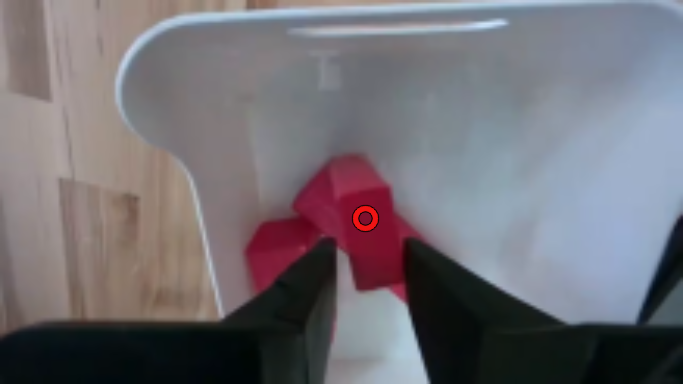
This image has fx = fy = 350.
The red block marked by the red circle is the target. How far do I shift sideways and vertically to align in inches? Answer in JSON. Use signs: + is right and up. {"right_in": -0.1, "up_in": 0.6}
